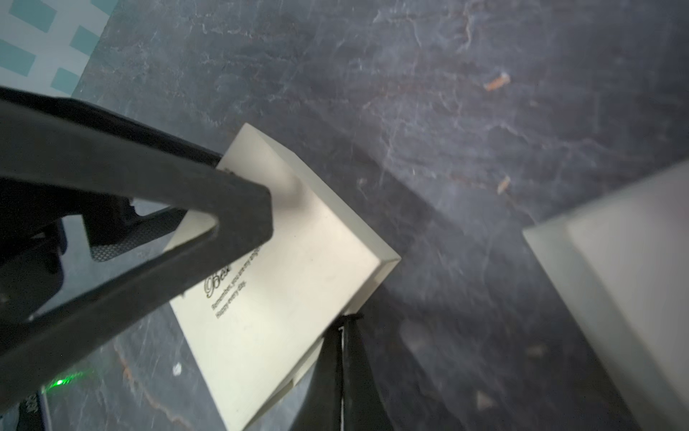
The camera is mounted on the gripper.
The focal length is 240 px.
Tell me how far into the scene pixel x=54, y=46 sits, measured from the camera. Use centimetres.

31.5

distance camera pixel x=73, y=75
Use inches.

13.1

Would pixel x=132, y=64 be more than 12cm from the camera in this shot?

yep

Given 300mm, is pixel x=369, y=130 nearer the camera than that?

yep

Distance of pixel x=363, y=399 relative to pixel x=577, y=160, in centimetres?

10.0

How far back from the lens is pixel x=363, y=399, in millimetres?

61

